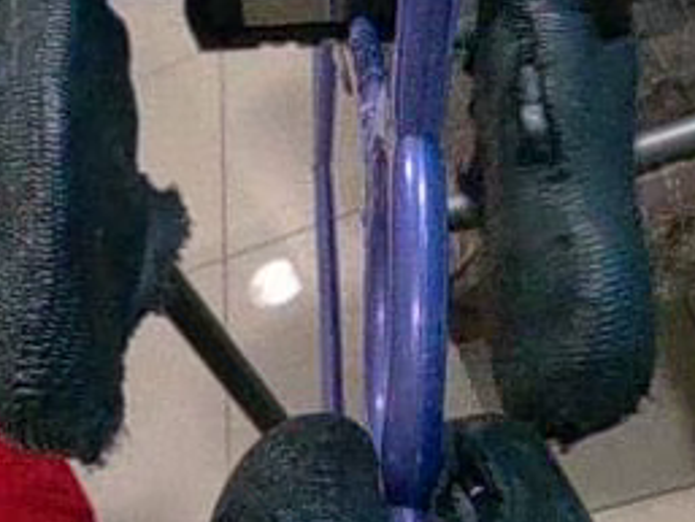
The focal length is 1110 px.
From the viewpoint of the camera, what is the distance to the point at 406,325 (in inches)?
3.67

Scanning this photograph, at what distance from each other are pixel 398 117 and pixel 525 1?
1.40 inches

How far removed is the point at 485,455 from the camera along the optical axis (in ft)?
0.28

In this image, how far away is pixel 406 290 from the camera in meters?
0.10

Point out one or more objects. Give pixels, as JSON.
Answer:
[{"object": "wire", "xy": [425, 136]}]

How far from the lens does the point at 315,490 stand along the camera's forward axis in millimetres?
77

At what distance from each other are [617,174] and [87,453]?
0.07 metres

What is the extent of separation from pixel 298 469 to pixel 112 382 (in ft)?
0.14

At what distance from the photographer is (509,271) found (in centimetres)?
11.8

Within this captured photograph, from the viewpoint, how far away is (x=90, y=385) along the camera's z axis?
115 millimetres

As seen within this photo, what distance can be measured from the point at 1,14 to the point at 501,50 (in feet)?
0.20

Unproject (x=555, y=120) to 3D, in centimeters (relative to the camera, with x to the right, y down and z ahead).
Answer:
(2.3, -1.5, 12.4)

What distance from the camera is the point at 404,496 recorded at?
3.34 inches

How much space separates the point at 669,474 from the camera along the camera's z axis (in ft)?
3.58

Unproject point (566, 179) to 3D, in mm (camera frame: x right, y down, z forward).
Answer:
(23, -8, 120)
